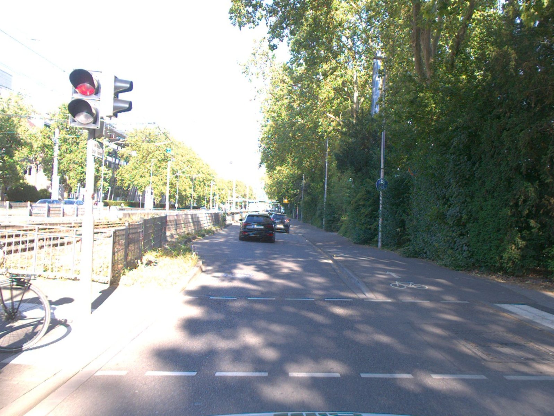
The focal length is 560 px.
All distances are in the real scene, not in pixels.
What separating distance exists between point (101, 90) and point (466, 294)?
7.36 metres

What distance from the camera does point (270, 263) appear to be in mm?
17026

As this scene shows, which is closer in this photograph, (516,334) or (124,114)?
(516,334)

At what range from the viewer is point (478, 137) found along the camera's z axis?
14.7m

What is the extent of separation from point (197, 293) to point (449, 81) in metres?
9.03

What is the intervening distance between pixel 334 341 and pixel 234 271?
26.1ft

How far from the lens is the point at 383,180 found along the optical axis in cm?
2629

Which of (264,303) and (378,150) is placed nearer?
(264,303)

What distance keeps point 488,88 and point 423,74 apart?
5107 millimetres

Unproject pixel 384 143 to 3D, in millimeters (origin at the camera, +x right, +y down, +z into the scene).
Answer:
(5099, -2922, 26481)

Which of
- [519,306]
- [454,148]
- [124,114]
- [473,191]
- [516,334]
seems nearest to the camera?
[516,334]

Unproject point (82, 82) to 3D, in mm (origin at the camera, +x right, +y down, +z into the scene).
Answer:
(-2607, -1600, 7529)

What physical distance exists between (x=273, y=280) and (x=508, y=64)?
671 centimetres

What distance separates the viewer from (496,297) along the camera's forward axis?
1038 centimetres

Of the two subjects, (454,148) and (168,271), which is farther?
(454,148)

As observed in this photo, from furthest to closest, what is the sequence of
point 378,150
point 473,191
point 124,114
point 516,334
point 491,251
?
1. point 378,150
2. point 473,191
3. point 491,251
4. point 124,114
5. point 516,334

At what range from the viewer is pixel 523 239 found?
41.9 feet

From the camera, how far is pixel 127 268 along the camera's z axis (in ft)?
39.9

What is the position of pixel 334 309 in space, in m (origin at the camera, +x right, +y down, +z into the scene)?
(0.93, 1.55, 9.01)

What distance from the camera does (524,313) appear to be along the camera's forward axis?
878cm

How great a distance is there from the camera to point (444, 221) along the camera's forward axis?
16203mm

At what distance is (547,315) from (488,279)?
4.17m

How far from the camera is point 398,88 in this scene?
24072 millimetres
